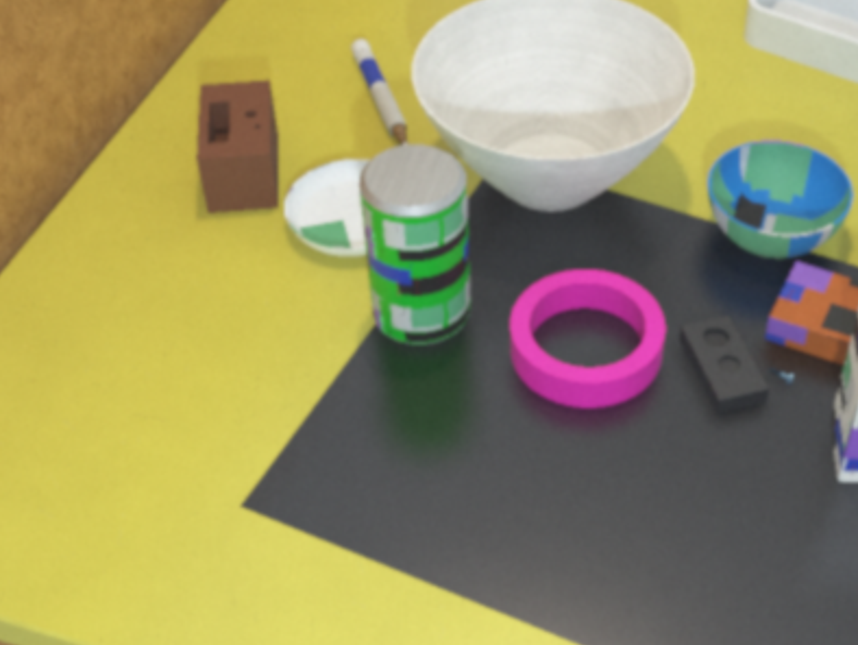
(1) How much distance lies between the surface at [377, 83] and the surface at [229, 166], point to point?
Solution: 16 cm
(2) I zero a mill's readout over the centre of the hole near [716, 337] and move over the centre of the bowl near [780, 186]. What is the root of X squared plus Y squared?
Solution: 13 cm
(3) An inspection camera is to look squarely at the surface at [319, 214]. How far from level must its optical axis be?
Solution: 90°
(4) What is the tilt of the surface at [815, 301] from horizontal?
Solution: 0°
